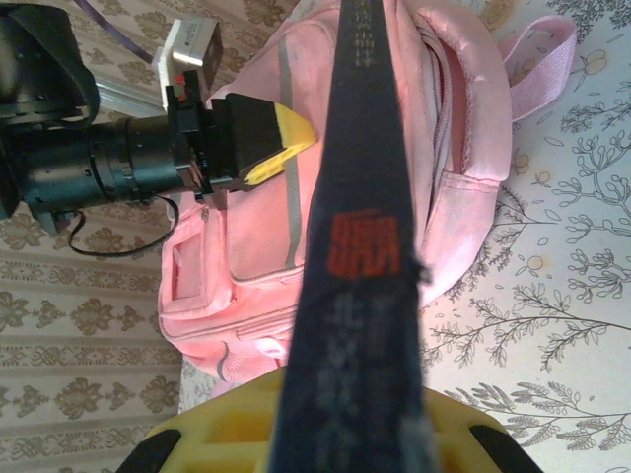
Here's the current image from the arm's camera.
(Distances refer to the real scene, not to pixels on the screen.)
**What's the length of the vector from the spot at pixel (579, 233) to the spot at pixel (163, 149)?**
About 26.2 cm apart.

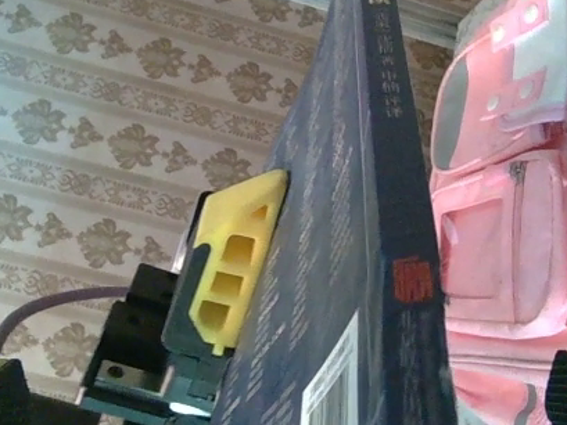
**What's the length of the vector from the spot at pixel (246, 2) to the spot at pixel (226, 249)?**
About 72.8 cm apart.

